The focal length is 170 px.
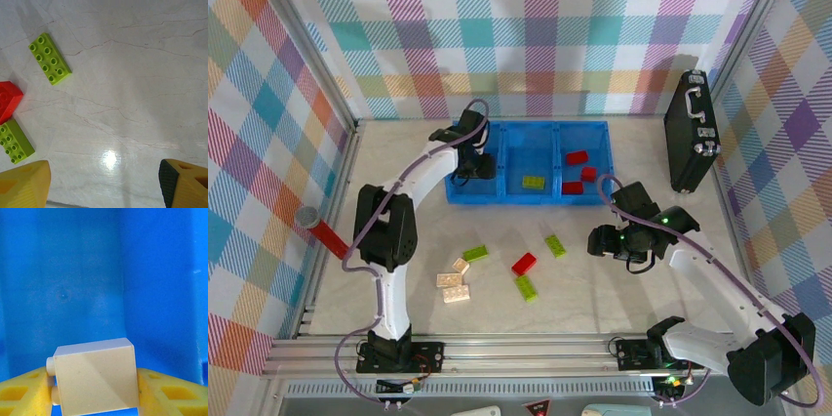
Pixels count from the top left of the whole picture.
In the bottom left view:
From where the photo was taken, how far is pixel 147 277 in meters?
0.12

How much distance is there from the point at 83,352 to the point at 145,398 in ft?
0.11

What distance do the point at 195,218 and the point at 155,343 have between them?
76 millimetres

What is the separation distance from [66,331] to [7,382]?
4.16 inches

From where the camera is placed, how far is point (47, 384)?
8.0 centimetres

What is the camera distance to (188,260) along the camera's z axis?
0.267 feet

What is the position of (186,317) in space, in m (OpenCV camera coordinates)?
(0.040, 0.002, 0.085)

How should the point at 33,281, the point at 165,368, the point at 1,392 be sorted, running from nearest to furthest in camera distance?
the point at 1,392, the point at 165,368, the point at 33,281

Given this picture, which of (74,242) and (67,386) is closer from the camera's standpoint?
(67,386)

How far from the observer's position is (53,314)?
0.563 feet

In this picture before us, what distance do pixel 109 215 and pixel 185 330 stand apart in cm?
14.4

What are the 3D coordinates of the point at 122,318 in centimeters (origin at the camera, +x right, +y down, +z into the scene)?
(2.0, 0.7, 18.3)

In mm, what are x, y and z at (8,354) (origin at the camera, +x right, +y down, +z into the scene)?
(-98, 44, 166)

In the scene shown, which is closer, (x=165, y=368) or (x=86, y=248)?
(x=165, y=368)

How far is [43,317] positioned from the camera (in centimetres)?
17.0

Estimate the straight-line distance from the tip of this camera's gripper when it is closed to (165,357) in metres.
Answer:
0.05

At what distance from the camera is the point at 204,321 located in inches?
3.08

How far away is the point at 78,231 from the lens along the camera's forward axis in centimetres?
17.0

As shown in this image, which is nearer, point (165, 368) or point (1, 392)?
point (1, 392)

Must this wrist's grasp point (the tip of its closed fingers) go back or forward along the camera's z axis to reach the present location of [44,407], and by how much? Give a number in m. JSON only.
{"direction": "back", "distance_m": 0.017}

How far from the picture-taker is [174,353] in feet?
0.32

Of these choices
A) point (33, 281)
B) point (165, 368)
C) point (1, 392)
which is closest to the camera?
point (1, 392)

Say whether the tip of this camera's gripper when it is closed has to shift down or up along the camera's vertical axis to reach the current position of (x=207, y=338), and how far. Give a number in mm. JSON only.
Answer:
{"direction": "up", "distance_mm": 24}

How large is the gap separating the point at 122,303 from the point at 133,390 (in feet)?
0.36

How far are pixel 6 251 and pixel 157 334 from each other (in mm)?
158

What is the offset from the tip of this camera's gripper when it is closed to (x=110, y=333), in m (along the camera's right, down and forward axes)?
(0.013, -0.013, 0.089)

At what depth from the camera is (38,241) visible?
0.17 meters
